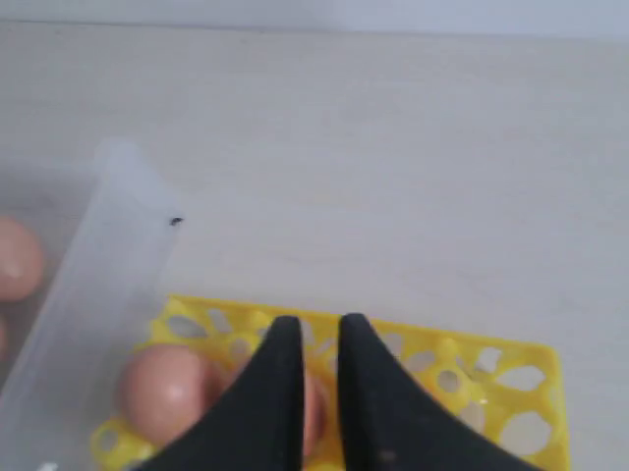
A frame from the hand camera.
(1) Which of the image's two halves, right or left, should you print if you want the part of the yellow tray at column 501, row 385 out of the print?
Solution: Left
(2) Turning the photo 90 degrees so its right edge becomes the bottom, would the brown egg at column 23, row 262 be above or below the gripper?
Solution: Above
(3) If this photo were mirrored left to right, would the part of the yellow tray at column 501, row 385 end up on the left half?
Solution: Yes
